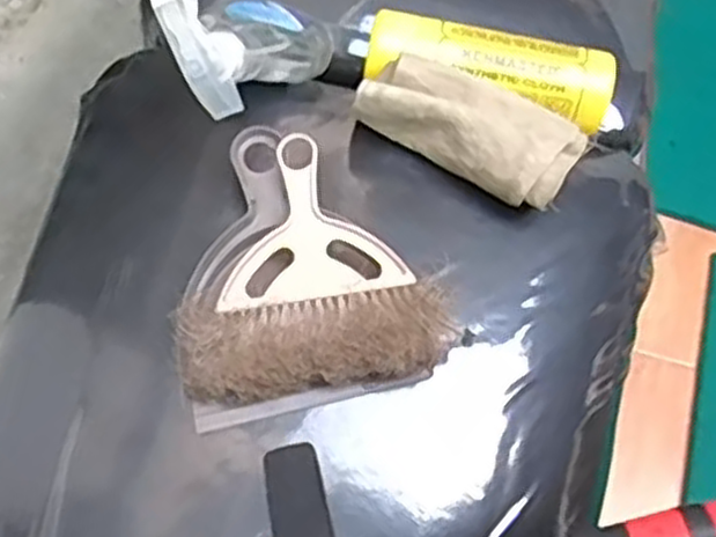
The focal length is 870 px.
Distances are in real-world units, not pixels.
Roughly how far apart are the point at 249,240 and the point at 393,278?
10.8 centimetres

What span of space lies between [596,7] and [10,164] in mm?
895

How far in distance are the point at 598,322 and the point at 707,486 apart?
756mm

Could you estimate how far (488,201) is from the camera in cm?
63.1

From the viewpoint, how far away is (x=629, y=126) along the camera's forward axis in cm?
73.2

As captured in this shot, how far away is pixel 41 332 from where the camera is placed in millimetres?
616

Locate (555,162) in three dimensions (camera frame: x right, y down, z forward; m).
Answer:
(0.136, -0.073, 0.592)

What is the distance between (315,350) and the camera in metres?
0.546

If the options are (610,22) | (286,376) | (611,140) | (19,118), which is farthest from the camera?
(19,118)

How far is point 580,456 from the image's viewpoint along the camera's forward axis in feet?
2.004

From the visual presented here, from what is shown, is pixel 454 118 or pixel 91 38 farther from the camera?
pixel 91 38

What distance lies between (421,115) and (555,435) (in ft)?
0.796

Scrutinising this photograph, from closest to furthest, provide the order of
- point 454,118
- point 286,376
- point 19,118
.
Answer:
point 286,376 < point 454,118 < point 19,118

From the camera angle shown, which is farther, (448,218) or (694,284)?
(694,284)

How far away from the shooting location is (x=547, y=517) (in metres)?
0.580

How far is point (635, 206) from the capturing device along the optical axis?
0.692 m

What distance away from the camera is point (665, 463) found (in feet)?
4.035

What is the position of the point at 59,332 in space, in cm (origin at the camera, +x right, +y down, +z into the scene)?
(-21.3, 4.6, 62.4)

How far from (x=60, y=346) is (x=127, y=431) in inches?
3.12

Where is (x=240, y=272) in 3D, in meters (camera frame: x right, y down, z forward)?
(-0.078, 0.003, 0.578)

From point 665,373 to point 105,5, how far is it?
3.477 feet

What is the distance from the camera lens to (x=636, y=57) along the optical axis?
806 mm

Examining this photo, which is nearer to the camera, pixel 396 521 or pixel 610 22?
pixel 396 521
